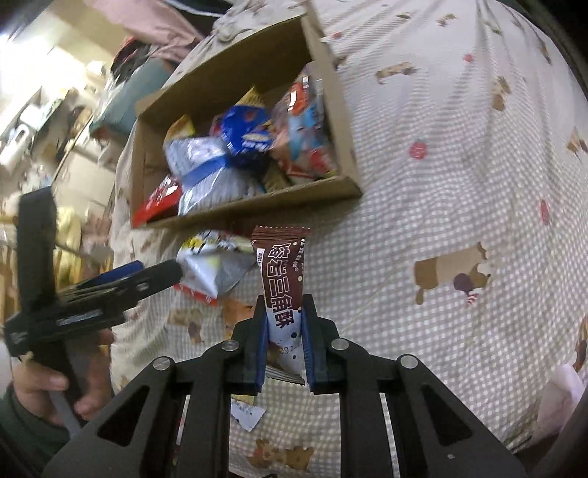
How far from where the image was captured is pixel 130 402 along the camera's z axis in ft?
0.14

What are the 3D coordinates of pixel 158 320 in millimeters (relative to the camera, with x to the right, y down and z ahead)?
(-187, 113, 286)

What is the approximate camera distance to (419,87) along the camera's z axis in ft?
0.65

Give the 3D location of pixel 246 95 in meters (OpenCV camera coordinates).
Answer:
(-0.042, -0.161, 0.204)

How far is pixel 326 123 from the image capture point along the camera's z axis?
0.17 m

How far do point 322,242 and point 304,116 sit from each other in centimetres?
11.5

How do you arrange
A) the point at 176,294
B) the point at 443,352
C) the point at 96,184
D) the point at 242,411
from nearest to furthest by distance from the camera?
1. the point at 443,352
2. the point at 242,411
3. the point at 176,294
4. the point at 96,184

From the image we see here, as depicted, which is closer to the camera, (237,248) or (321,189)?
(321,189)

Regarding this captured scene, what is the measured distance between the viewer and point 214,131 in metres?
0.29

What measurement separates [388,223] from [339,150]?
3.30 inches

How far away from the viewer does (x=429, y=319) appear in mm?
145

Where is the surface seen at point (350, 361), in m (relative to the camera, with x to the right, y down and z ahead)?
(0.022, 0.038, 0.065)

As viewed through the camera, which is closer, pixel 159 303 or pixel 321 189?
pixel 321 189

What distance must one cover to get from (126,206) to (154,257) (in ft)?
0.88

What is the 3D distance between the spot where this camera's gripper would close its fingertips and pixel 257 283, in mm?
107

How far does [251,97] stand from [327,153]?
0.371 feet

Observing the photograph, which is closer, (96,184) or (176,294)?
(176,294)

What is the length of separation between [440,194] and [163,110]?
368mm

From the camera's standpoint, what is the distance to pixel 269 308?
0.324ft

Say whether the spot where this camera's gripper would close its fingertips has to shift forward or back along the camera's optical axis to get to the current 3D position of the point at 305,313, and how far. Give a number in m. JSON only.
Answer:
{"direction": "back", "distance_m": 0.033}

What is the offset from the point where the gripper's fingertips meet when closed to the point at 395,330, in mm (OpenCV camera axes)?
(87, 32, 26)

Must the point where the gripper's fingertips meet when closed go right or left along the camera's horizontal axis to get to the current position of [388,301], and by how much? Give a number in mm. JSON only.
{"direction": "right", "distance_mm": 82}

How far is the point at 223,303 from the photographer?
0.812ft

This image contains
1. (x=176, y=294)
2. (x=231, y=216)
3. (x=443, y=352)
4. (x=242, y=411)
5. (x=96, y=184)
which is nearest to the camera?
(x=443, y=352)

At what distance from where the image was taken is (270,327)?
9.8 centimetres

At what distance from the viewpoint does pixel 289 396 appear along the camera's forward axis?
0.17 m

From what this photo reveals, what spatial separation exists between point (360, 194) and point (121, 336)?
1.509ft
